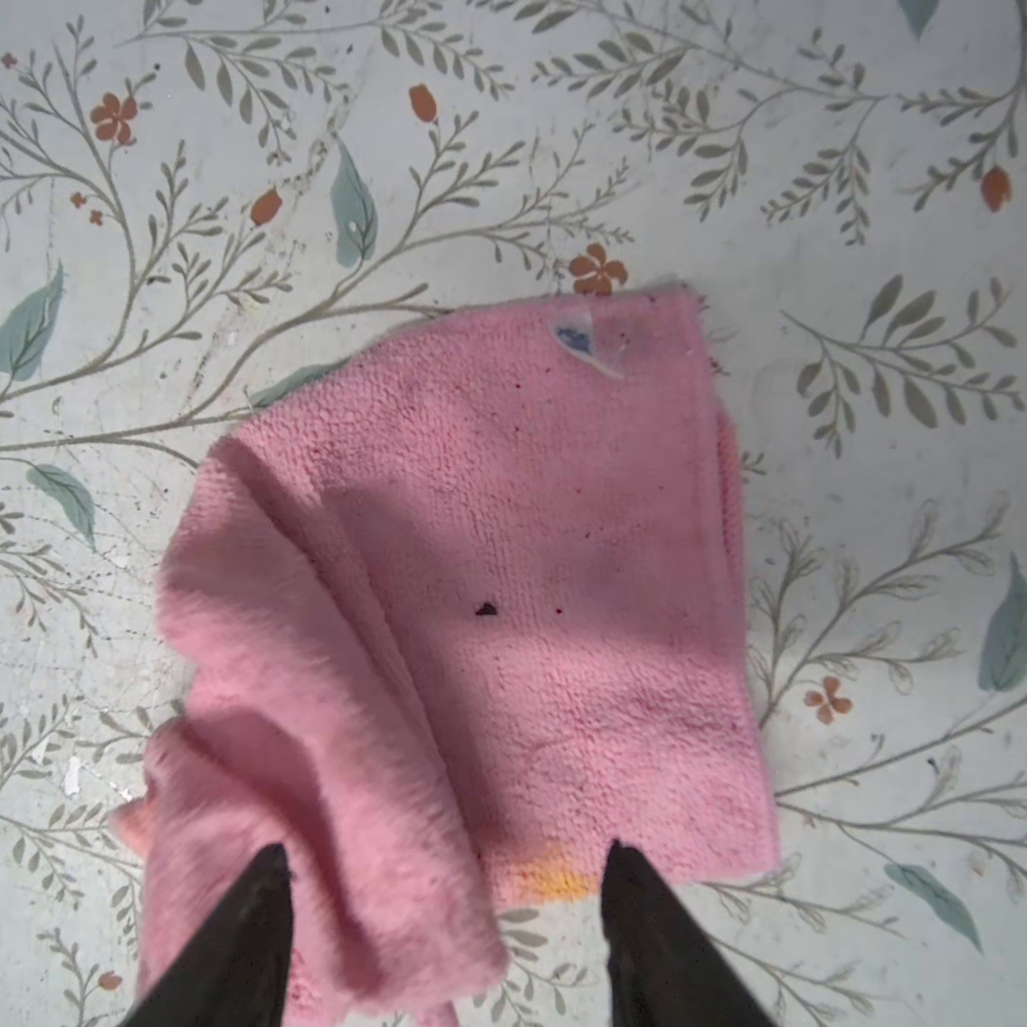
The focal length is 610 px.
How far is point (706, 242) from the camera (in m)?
0.166
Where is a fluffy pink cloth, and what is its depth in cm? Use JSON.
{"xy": [451, 578], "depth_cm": 16.9}
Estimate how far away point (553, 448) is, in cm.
16.0
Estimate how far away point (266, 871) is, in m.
0.087
